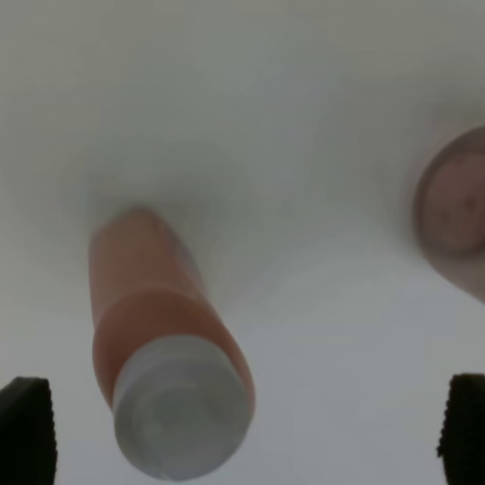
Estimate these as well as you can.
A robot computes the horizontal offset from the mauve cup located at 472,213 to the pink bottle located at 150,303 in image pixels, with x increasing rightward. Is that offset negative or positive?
negative
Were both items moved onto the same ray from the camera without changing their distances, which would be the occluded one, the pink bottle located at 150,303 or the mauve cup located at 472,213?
the mauve cup
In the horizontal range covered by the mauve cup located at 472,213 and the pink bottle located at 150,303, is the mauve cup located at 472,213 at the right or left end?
right
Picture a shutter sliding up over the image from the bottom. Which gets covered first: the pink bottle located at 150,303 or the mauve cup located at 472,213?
the pink bottle
